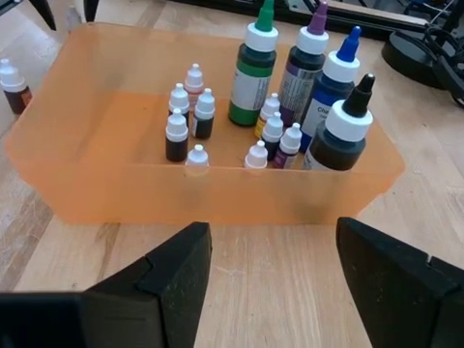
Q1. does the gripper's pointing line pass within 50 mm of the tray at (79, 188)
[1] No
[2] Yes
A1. [1]

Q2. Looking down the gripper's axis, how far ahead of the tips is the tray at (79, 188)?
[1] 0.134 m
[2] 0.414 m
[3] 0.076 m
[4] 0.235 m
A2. [3]

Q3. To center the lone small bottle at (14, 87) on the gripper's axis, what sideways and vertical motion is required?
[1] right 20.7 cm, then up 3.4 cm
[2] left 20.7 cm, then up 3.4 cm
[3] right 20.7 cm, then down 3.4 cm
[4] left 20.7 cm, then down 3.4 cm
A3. [2]

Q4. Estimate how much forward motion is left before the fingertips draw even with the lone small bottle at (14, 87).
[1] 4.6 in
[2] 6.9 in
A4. [2]

